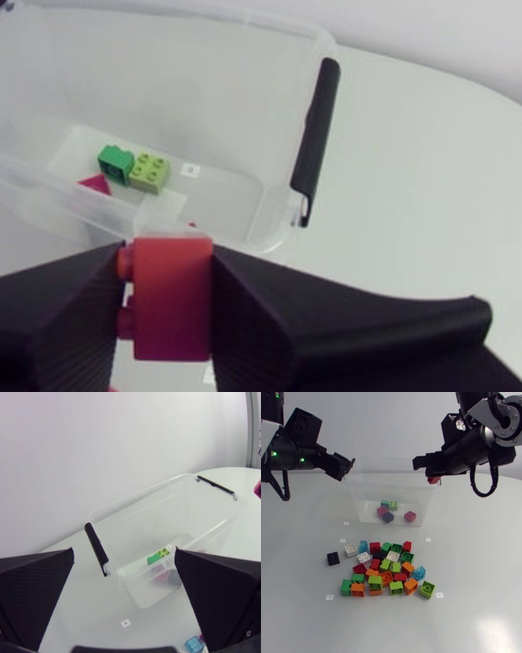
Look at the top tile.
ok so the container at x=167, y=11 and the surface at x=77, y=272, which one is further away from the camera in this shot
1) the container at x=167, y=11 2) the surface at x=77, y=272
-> 1
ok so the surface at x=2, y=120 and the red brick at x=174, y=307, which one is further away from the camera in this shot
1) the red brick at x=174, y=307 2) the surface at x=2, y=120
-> 2
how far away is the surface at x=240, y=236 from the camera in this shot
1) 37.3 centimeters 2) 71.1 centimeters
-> 1
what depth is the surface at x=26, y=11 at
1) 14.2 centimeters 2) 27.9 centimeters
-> 2
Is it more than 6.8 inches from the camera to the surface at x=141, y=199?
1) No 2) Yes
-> 2
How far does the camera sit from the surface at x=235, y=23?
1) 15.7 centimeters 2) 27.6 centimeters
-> 2
